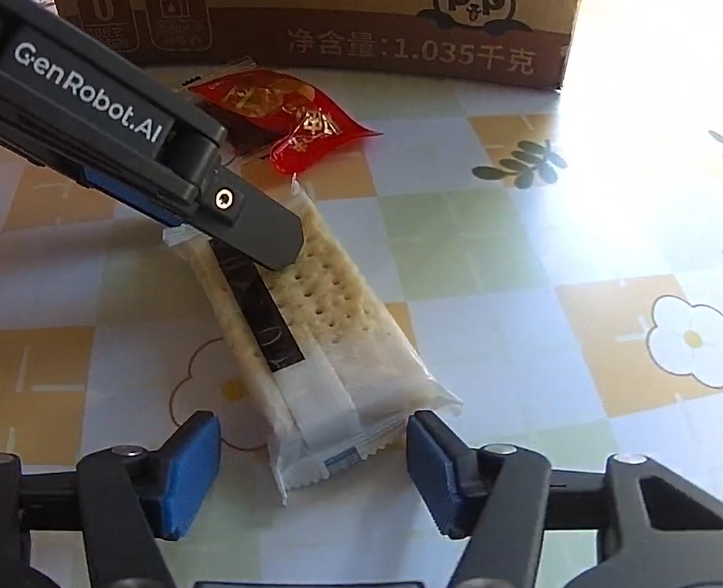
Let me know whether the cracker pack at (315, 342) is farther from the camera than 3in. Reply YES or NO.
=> YES.
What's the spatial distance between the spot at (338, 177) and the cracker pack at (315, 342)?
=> approx 11.2cm
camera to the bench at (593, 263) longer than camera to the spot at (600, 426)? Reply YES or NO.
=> YES.
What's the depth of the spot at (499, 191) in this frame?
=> Around 24.3cm.
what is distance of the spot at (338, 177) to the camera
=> Approximately 24.7cm.
